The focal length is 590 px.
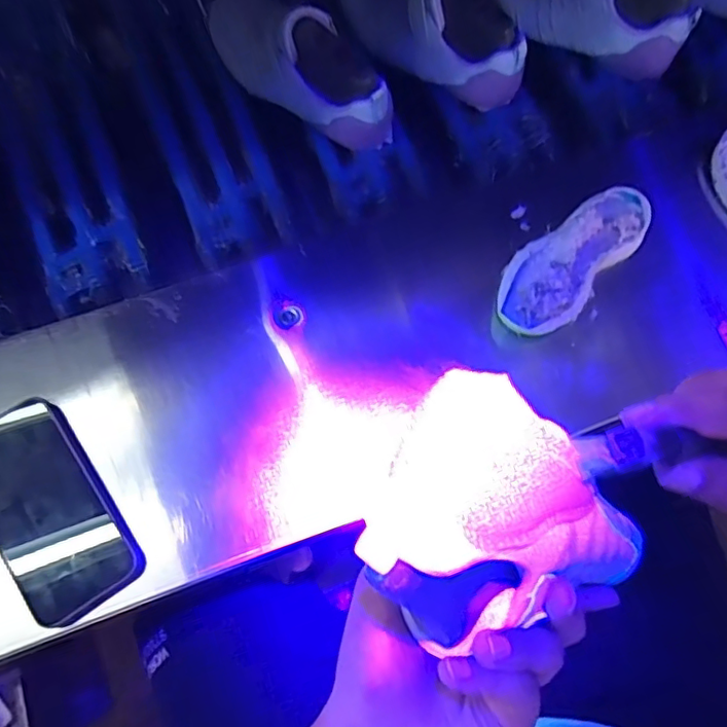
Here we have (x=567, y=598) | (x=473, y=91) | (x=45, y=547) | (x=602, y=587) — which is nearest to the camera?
(x=567, y=598)

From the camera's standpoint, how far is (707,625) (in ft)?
1.86

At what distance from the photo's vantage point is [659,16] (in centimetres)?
60.2

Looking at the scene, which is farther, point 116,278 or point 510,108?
point 510,108

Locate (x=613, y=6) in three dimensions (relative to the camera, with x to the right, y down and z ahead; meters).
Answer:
(0.252, -0.359, 0.605)

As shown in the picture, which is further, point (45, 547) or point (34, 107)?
point (34, 107)

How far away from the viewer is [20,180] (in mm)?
603

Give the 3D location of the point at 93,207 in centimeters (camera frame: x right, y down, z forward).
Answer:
(-26.5, -15.3, 59.1)

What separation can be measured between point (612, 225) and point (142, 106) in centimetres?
48.4

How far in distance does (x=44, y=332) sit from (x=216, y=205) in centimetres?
20.0

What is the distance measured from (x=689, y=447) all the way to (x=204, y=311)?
0.39 meters

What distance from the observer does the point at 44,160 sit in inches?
24.14

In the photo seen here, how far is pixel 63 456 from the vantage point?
45.1cm

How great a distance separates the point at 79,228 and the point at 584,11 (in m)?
0.55

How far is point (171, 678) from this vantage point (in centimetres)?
54.7

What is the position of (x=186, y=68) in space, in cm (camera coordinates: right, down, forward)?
(-18.5, -30.9, 63.6)

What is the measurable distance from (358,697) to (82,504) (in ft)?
0.93

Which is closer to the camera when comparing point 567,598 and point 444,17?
point 567,598

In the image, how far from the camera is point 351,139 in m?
0.60

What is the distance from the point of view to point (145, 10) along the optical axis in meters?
0.67

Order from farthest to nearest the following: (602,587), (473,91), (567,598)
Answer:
(473,91) > (602,587) > (567,598)

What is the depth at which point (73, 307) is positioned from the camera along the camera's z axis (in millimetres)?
559

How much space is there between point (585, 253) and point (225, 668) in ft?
1.67
